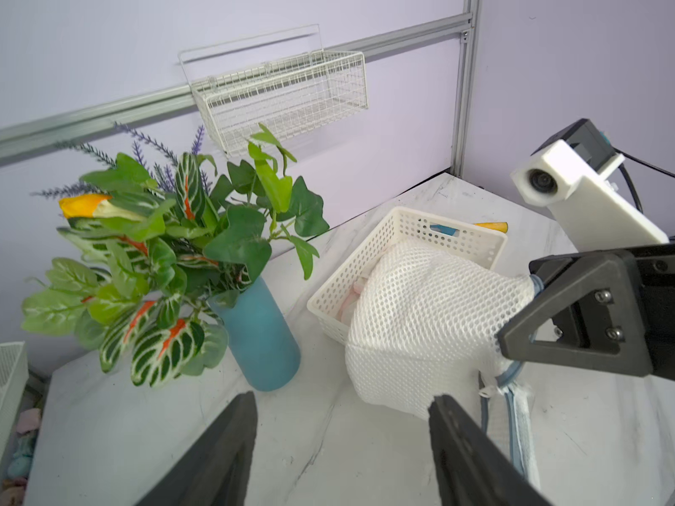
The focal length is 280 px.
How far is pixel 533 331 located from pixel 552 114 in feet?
2.325

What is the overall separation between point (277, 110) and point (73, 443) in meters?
0.657

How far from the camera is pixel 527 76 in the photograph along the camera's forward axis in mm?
655

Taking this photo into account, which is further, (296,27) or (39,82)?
(296,27)

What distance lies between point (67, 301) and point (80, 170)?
1.184 feet

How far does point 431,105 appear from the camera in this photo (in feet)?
2.561

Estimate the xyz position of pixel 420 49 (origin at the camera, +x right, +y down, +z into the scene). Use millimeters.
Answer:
(206, -470, 687)

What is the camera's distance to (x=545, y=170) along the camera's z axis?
0.174 metres

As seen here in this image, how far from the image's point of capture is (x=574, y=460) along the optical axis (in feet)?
1.162

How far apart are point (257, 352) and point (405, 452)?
24.7 cm

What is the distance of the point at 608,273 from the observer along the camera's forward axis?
157mm

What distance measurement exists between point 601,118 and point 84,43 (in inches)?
36.54

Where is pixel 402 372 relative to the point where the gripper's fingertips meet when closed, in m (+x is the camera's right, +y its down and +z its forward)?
(0.047, 0.036, 0.122)

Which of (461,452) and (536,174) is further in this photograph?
(536,174)

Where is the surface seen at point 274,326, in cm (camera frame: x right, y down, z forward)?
(-9.2, 10.2, 42.7)

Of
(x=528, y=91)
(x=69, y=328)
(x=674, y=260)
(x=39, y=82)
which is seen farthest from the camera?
(x=528, y=91)

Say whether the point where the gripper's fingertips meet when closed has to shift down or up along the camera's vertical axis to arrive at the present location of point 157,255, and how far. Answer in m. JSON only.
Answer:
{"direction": "up", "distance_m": 0.047}

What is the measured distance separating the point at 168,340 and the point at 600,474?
51.3cm

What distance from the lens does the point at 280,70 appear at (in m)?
0.541

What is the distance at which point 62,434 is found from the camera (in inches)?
19.85

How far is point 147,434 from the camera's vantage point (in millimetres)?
478

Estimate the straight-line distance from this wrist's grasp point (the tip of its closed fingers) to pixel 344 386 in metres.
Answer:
0.410

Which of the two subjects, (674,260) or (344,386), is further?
(344,386)

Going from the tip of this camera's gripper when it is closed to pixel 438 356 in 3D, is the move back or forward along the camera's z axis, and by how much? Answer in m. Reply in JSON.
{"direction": "forward", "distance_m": 0.101}

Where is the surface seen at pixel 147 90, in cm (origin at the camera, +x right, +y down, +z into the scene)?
(-30.8, -24.7, 46.9)

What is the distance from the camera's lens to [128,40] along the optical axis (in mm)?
434

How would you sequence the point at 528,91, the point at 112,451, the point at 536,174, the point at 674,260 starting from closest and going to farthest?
the point at 674,260, the point at 536,174, the point at 112,451, the point at 528,91
